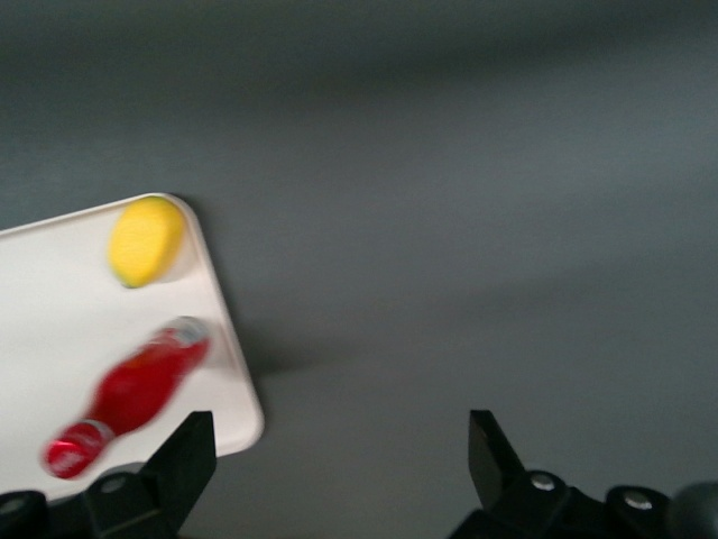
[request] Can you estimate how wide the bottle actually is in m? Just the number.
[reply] 0.045
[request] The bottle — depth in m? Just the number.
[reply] 0.305
